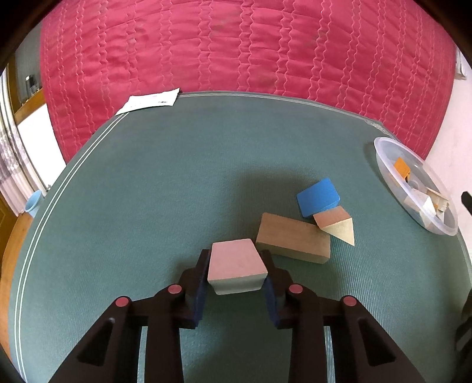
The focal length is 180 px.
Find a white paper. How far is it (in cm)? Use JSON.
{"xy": [150, 99], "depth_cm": 34.5}
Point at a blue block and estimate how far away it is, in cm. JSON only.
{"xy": [317, 196], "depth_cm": 15.7}
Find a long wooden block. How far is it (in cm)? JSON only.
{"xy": [293, 237], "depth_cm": 12.9}
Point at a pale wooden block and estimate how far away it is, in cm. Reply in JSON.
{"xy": [236, 267], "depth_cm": 9.7}
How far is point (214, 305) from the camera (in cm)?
10.7
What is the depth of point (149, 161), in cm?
20.0
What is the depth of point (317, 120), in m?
0.319
